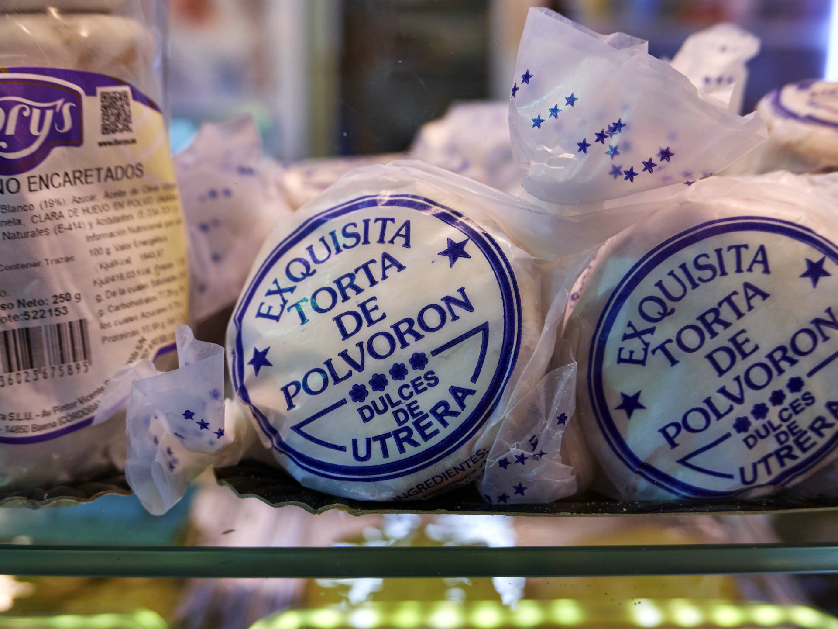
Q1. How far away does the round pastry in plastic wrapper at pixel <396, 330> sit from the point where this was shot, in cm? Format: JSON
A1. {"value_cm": 19.6}

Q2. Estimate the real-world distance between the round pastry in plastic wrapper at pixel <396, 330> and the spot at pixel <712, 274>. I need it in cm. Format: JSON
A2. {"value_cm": 7.5}

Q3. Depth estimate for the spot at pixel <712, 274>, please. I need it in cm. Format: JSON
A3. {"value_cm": 19.7}

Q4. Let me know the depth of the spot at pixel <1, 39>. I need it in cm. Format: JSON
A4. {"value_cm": 19.3}

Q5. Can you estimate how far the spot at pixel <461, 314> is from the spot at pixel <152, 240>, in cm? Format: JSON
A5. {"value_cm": 8.4}

